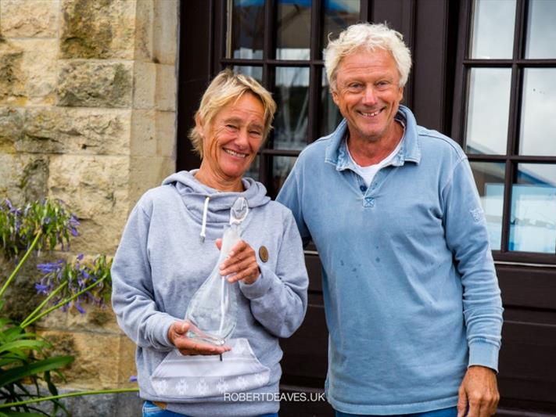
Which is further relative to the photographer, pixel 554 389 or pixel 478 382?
pixel 554 389

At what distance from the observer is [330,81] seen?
5.54 meters

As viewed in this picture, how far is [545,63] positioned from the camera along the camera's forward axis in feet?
26.9

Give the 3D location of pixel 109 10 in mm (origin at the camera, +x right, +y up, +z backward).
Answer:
(-760, 894, -8546)

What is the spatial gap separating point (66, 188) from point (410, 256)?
12.2 feet

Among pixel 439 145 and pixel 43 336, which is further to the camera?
pixel 43 336

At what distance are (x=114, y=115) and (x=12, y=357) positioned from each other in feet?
4.30

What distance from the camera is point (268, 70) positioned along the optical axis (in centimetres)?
899

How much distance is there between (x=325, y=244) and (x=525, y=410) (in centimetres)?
296

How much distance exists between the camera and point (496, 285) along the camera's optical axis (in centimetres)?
529

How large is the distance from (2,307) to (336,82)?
385cm

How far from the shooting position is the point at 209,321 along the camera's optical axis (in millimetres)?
4825

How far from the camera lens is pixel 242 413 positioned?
4.93 m

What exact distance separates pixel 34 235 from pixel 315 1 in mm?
1764

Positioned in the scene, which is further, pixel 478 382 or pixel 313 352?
pixel 313 352

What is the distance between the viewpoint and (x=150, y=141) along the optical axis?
8.74 meters

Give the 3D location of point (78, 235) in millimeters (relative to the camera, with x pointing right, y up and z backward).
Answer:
(-912, -122, -8652)

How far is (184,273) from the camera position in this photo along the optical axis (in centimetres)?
489

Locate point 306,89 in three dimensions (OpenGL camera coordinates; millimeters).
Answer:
(137, 564, -8981)

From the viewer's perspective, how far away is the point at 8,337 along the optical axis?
8012 millimetres

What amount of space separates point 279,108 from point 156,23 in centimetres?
78
